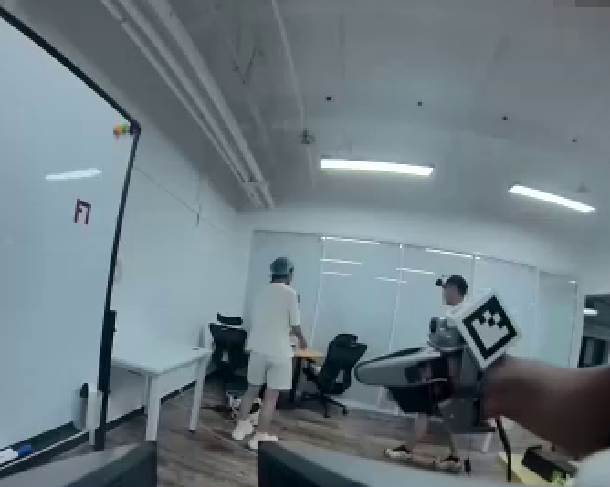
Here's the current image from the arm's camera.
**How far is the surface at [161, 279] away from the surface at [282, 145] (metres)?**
approximately 2.71 m

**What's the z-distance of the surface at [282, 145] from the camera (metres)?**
approximately 4.15 m

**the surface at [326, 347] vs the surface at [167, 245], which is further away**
the surface at [326, 347]

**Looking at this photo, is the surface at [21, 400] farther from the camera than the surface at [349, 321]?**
no

